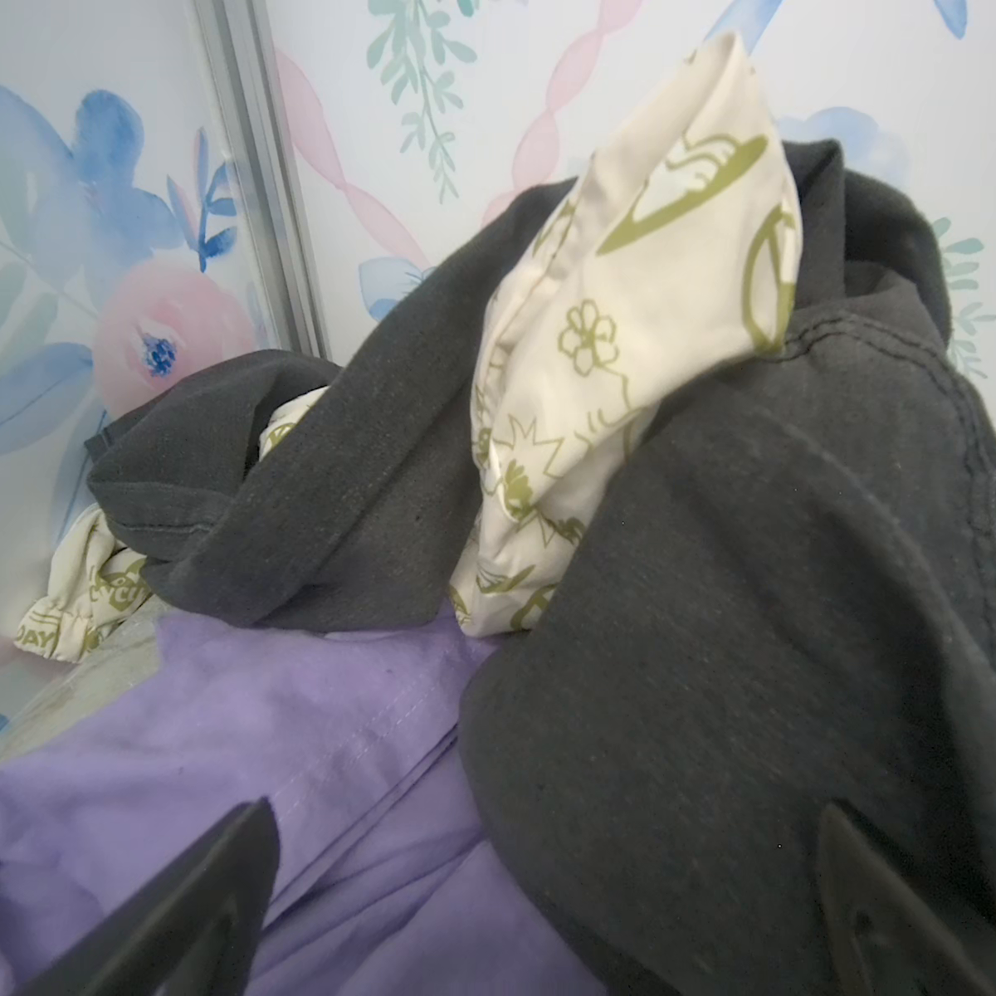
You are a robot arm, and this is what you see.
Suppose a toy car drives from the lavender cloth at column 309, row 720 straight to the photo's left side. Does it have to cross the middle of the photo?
no

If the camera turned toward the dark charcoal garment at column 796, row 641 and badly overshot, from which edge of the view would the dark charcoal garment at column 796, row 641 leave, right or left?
left

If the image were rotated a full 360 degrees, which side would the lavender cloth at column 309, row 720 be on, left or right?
left

